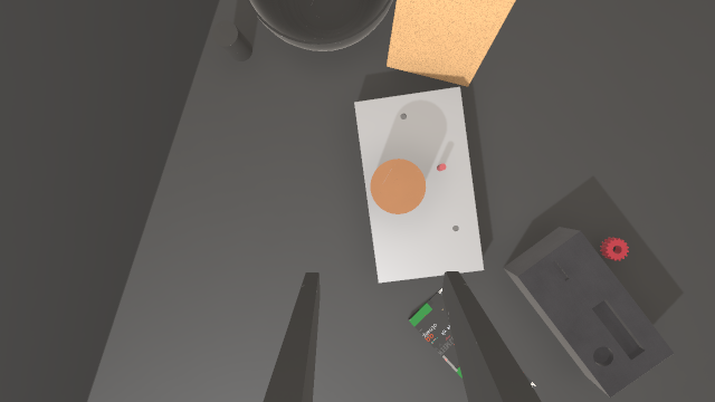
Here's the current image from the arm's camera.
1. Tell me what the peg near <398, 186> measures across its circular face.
0.050 m
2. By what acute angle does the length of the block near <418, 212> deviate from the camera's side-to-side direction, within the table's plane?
82 degrees
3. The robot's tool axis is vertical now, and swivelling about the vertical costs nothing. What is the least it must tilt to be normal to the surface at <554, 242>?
89 degrees
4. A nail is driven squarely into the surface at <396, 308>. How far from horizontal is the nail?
90 degrees
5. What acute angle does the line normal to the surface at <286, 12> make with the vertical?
45 degrees
